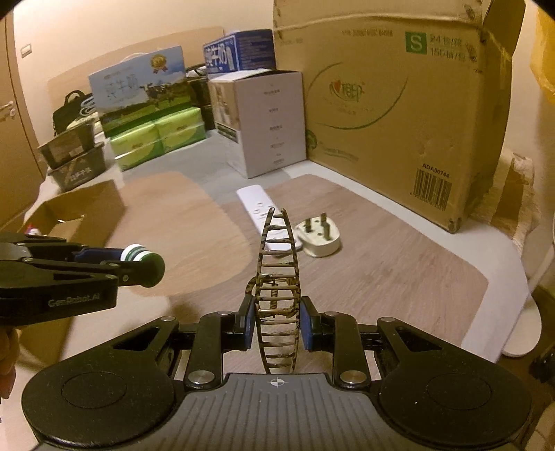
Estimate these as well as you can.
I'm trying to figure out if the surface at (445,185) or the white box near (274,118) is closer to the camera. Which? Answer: The surface at (445,185)
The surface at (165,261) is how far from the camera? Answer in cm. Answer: 31.6 centimeters
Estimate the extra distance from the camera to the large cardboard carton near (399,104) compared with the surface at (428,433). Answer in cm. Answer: 24.3 centimeters
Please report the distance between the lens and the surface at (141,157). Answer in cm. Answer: 60.3 centimeters
